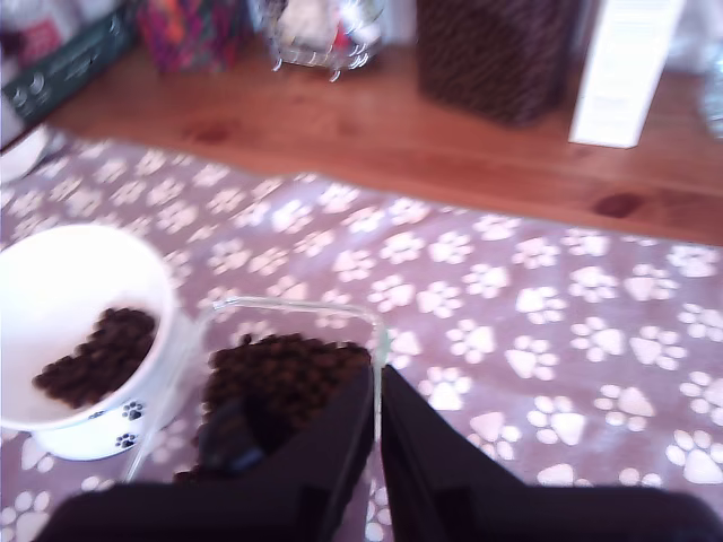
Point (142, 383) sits 307 mm from the camera.
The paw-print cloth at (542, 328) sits 356 mm from the camera.
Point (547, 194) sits 443 mm from the camera.
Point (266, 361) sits 312 mm from the camera.
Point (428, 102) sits 551 mm from the camera.
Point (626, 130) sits 457 mm from the camera.
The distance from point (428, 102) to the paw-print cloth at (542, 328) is 301 mm.
